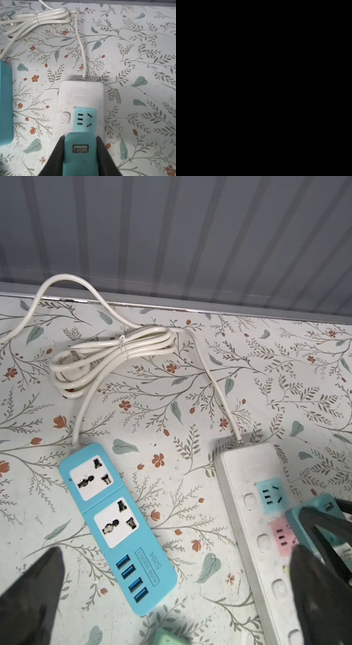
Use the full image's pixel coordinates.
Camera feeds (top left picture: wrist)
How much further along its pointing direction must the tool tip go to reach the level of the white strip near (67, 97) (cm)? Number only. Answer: 7.9
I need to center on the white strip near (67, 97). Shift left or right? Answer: left
